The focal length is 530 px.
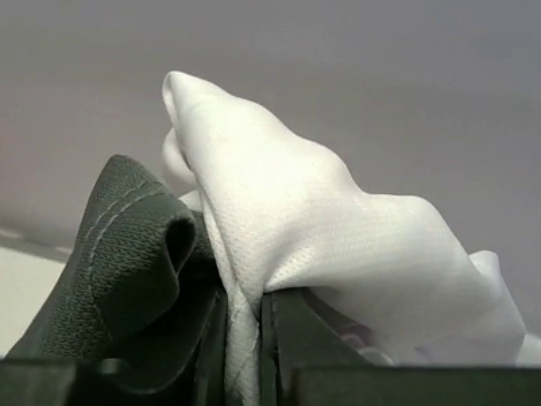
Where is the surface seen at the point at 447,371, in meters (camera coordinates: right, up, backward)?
(0.011, -0.011, -0.033)

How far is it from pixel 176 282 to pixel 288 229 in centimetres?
2.8

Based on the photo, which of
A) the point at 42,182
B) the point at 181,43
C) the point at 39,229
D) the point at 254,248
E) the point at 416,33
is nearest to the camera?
the point at 254,248

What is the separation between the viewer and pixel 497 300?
0.506 ft

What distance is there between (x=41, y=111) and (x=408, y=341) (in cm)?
64.1

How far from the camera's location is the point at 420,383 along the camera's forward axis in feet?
0.108

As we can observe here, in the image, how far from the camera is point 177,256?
0.109 metres

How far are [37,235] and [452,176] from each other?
66.9 centimetres

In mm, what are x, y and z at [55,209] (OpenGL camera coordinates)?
(-330, -11, -812)

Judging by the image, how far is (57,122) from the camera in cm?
68.0

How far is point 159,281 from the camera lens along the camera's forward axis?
0.101m

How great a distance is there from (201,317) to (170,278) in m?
0.013

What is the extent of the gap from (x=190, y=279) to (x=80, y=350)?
30mm

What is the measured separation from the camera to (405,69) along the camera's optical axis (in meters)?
0.487

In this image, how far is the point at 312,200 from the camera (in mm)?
126

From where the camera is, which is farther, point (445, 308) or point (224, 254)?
point (445, 308)

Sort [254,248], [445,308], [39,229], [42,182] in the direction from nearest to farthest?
[254,248] < [445,308] < [42,182] < [39,229]

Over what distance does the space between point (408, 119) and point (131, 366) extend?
48.4 centimetres

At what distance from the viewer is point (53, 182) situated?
768 mm

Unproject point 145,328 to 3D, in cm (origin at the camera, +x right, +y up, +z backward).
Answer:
(-2.2, -2.2, -9.2)

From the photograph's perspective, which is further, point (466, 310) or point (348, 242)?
point (466, 310)

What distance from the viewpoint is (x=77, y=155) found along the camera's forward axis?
2.336 ft
